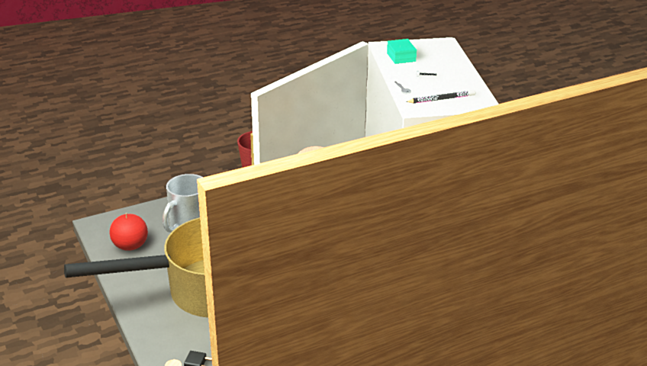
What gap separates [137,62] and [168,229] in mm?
2478

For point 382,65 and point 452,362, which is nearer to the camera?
point 452,362

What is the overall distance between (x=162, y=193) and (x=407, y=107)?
1.79 metres

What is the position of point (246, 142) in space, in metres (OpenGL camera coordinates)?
(-0.157, 0.082, -1.873)

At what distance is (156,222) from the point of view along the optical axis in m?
1.78

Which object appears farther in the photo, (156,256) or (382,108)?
(382,108)

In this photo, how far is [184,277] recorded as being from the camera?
1512 mm

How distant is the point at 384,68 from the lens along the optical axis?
165.0 cm

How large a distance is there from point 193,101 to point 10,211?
0.95 m

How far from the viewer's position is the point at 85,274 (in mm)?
1474

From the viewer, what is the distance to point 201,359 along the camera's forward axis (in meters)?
1.44

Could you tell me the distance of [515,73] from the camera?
396.7cm

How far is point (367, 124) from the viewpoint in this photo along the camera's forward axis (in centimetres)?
183.6

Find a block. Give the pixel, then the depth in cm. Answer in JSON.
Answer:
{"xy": [401, 51], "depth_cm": 165.3}

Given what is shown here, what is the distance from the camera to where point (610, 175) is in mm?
1036

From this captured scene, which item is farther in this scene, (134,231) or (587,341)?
(134,231)

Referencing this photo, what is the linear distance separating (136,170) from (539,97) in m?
2.51

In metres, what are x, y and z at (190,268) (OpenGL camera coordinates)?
(-0.241, -0.155, -1.651)
